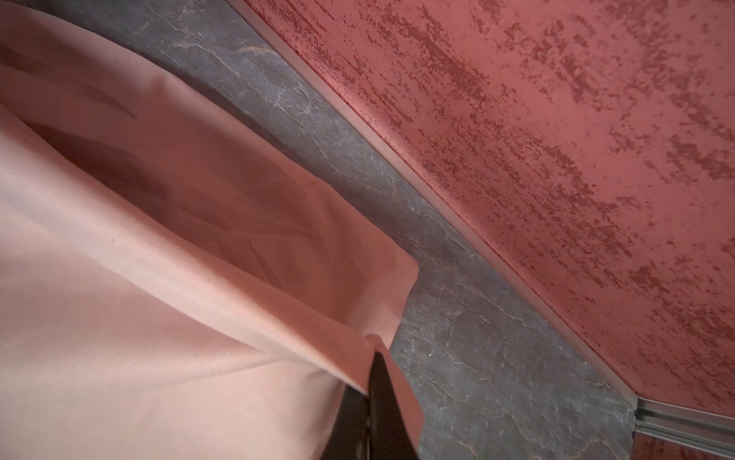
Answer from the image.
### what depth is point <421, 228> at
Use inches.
About 13.0 in.

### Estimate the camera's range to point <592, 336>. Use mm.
370 mm from the camera.

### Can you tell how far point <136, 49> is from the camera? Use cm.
Close to 28.0 cm.

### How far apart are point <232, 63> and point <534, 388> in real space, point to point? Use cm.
Best guess: 52.3 cm.

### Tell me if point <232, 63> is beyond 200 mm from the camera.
yep

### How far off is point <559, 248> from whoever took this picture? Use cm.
I'd say 30.8 cm.

